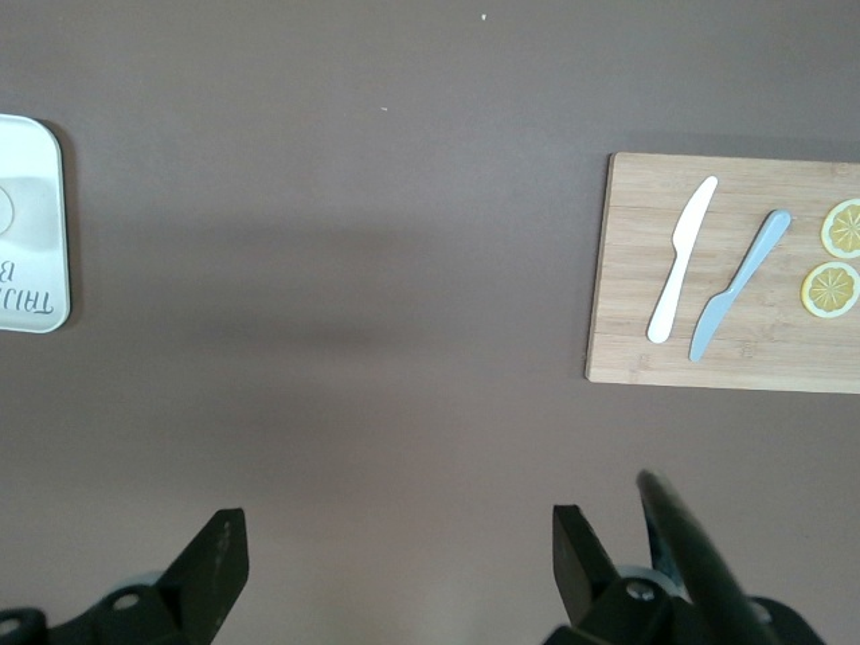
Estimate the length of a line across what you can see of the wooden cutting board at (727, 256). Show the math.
Actual span ≈ 23.8 cm
Edges: (722, 387), (732, 159)
Span in pixels = √((732 − 722)² + (387 − 159)²) = 228 px
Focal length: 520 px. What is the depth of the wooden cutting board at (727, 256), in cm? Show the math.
Distance = focal length × actual span / span in pixels = 520 × 23.8 / 228 = 54.3 cm
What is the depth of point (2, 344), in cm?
56.8
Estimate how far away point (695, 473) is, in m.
0.598
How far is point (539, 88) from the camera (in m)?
0.506
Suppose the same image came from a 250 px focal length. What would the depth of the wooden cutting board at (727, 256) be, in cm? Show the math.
Distance = focal length × actual span / span in pixels = 250 × 23.8 / 228 = 26.1 cm
